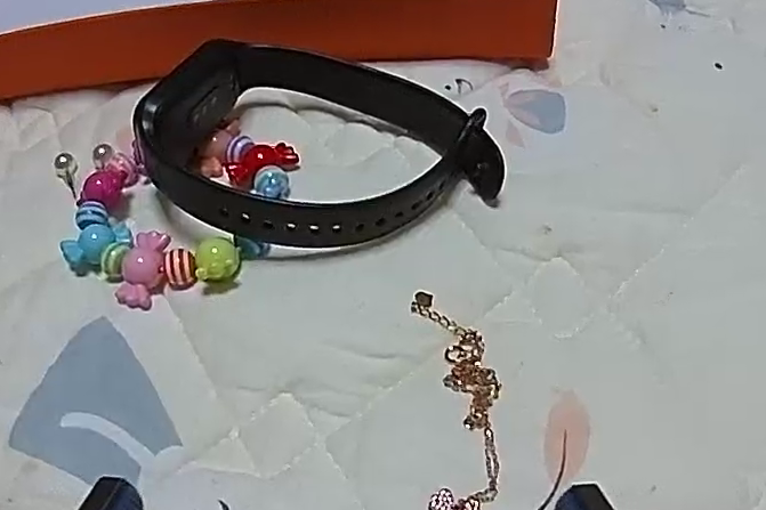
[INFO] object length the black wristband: 4.0 inches.
